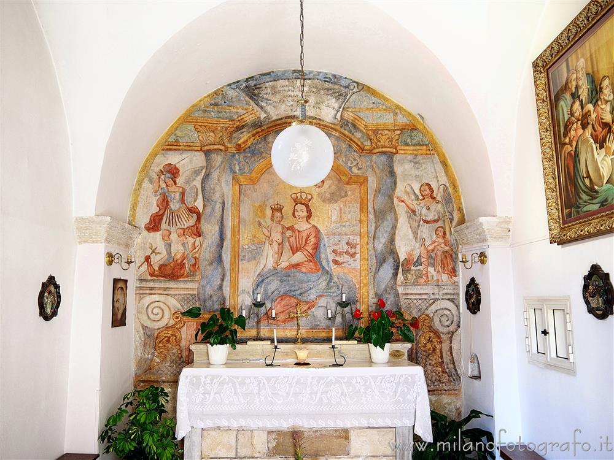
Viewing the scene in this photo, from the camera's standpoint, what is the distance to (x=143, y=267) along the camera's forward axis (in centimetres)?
625

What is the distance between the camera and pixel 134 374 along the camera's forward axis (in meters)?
6.10

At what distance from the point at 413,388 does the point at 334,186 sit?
8.41ft

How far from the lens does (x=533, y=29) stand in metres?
4.83

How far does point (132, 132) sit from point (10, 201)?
186 centimetres

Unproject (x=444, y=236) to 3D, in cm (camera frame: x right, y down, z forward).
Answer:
(170, 8, 640)

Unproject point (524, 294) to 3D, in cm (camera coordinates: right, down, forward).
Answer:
(215, 63, 514)

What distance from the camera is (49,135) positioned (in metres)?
4.77

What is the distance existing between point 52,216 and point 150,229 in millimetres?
1585

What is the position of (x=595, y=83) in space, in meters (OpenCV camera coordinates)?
(2.07, -1.05, 3.74)

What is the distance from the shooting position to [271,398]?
5.30m

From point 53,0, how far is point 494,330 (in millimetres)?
5218

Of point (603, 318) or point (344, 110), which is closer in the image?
point (603, 318)

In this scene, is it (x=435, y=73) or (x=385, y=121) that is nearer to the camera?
(x=435, y=73)

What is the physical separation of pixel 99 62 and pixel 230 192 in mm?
2101

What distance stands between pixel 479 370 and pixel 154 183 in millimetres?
4345

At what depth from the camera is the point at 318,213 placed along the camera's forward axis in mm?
6418

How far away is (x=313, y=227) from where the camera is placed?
252 inches

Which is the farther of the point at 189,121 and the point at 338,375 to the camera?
the point at 189,121

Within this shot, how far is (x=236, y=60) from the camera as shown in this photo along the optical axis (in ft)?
19.6

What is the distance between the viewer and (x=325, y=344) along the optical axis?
19.7 feet

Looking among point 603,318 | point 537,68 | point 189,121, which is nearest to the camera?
point 603,318

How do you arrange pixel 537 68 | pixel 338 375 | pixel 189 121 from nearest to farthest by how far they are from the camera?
pixel 537 68
pixel 338 375
pixel 189 121
